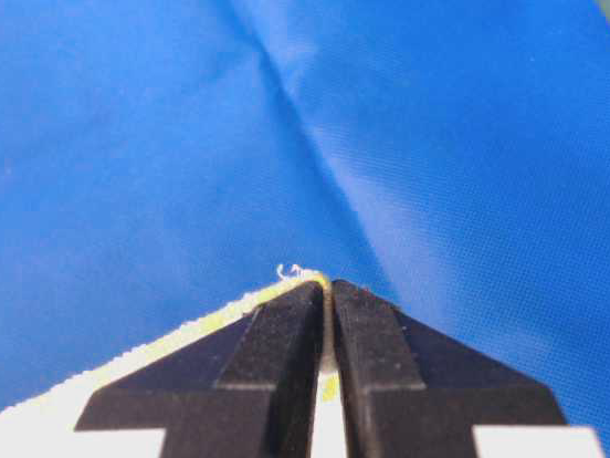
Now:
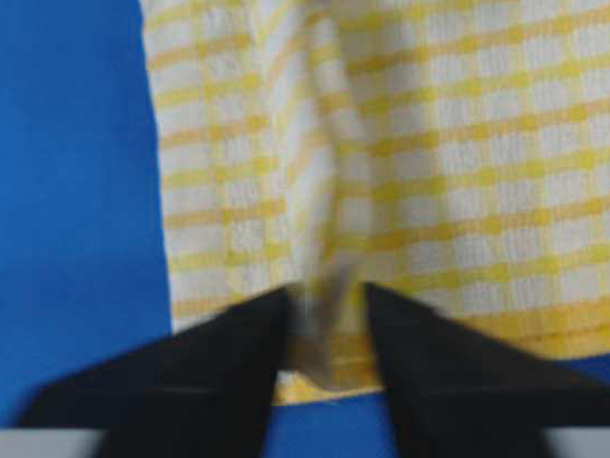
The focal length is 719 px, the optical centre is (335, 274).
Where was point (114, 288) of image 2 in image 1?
out of view
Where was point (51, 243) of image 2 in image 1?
out of view
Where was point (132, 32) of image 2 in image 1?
out of view
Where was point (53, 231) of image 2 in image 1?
out of view
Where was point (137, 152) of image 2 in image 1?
out of view
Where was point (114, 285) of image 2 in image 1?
out of view
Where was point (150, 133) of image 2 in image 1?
out of view
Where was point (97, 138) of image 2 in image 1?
out of view
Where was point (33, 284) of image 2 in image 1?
out of view
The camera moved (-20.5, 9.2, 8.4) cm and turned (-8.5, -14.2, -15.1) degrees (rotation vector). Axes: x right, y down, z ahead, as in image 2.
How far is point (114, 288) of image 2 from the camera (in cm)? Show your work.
Same point in image 1: out of view, so can't triangulate
Estimated depth ≈ 22.7 cm
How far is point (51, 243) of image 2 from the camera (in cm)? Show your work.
Same point in image 1: out of view, so can't triangulate
Estimated depth ≈ 23.5 cm
